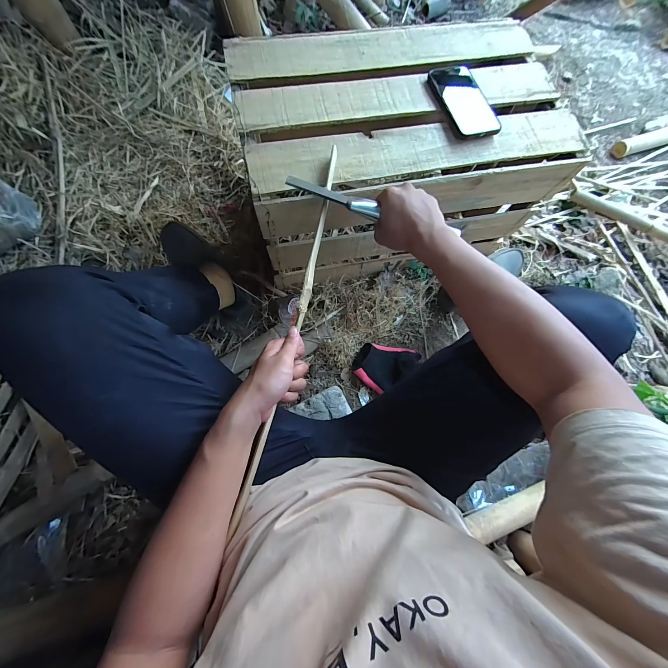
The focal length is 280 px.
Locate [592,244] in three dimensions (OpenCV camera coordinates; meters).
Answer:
(0.772, -0.268, 0.850)

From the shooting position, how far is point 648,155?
1.019 m

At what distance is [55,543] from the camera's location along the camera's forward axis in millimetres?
558

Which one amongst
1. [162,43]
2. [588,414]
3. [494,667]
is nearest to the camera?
[494,667]

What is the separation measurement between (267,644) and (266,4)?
67.94 inches

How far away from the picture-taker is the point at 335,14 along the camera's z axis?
0.989m

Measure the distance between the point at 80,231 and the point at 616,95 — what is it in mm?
1908

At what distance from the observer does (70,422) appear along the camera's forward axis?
29.4 centimetres

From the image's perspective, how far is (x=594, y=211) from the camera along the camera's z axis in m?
0.894

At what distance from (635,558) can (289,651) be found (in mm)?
226

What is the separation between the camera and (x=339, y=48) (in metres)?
0.533

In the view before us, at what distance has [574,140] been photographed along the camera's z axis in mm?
504

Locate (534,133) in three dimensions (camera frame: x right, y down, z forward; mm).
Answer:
(352, -351, 499)

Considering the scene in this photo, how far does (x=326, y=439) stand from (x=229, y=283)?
1.430 feet

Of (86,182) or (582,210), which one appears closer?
(86,182)

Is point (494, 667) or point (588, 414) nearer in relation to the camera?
point (494, 667)

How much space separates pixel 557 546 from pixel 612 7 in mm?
2270

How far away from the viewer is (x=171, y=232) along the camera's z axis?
2.233ft

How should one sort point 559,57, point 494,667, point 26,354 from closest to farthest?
1. point 494,667
2. point 26,354
3. point 559,57

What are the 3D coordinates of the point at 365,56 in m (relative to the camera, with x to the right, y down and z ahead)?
(0.058, -0.517, 0.531)

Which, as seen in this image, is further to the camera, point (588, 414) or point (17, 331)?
point (17, 331)

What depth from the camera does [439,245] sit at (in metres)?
0.361

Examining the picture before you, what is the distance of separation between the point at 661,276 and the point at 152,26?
1.714 metres
